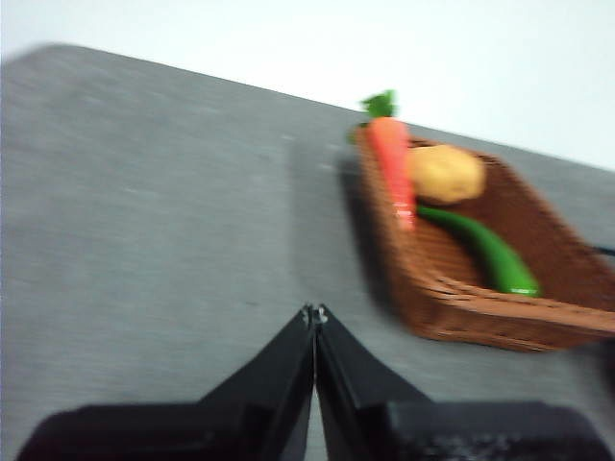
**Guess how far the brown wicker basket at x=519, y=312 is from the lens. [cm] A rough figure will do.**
Roughly 26 cm.

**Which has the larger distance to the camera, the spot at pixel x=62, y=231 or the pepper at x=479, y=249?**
That's the pepper at x=479, y=249.

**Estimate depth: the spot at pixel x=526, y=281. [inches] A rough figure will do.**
The camera is 13 in from the spot at pixel x=526, y=281.

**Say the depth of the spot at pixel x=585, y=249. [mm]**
It's 379 mm away.

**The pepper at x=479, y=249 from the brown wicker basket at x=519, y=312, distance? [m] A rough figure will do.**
It comes to 0.13 m.

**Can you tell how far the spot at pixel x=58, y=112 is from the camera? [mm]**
The depth is 452 mm.

